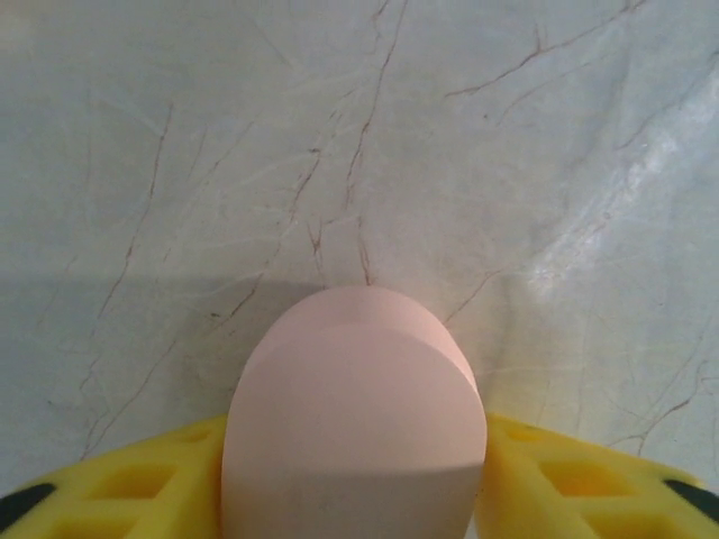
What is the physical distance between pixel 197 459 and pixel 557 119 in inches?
3.19

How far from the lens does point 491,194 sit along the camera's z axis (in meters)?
0.079

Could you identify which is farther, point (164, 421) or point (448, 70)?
point (164, 421)

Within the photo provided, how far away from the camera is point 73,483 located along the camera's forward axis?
0.061 m

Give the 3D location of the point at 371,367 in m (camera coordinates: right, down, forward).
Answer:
(0.003, 0.013, 0.061)

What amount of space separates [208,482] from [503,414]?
0.059 metres

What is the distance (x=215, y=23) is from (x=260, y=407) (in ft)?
0.202

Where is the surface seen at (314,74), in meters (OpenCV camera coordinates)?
(-0.007, -0.033, 0.074)

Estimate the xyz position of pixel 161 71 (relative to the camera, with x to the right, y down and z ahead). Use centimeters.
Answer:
(-3.2, -3.4, 7.4)

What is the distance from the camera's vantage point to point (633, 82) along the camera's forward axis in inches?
2.86

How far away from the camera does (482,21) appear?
71mm

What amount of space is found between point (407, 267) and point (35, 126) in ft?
0.234

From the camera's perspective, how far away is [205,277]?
0.278ft

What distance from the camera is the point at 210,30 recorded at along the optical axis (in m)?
0.072

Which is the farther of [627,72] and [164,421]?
[164,421]

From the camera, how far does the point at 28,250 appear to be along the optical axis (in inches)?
3.31

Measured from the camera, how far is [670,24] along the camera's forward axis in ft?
0.229

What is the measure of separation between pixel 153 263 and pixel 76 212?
1.6 centimetres

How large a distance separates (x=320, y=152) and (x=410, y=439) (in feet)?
0.161

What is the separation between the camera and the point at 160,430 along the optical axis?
0.095 m

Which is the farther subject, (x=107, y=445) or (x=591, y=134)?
(x=107, y=445)
